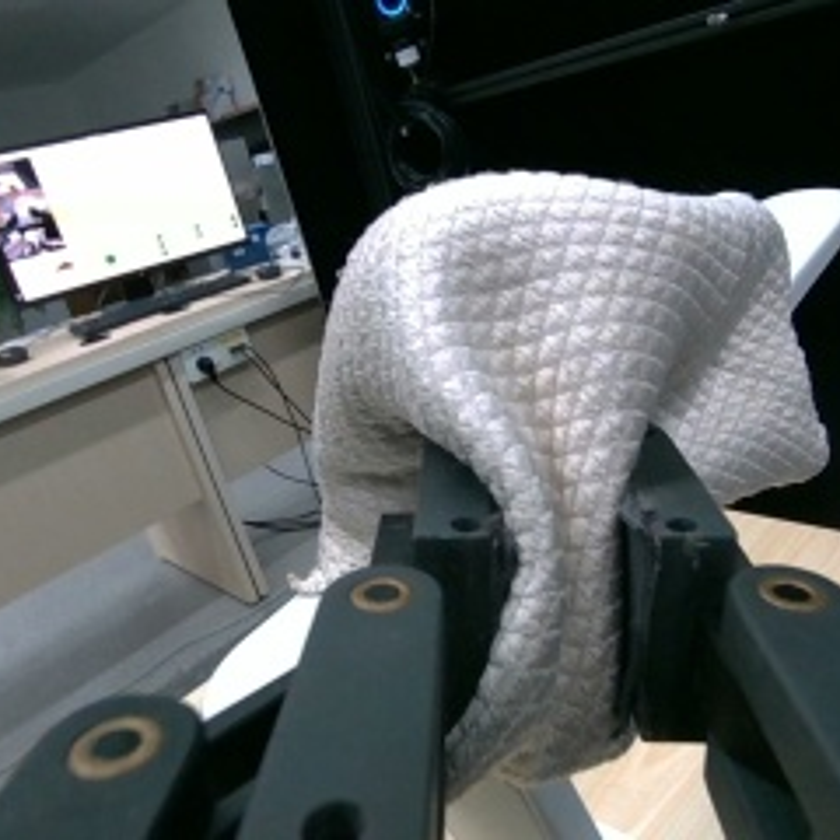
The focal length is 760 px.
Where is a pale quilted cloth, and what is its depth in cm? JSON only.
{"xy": [561, 351], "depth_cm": 9.2}
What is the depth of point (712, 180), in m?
1.23
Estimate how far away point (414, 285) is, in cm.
9.0
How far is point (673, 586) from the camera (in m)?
0.08
